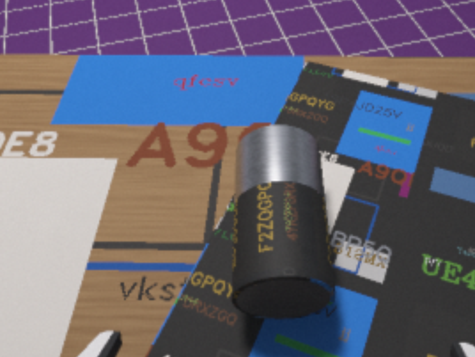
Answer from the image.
Where along the depth axis is the battery at (280,226), counting from the camera? -> That's 0.142 metres.
Is the point at (172,232) nearer to the camera than the book at (396,313), or the other way round? -> It looks like the book at (396,313) is nearer.
What depth does the camera see the point at (353,300) at? -> Close to 0.159 metres.
Checking: how far is the battery at (280,226) from the book at (396,313)? -> Somewhere around 0.054 metres.
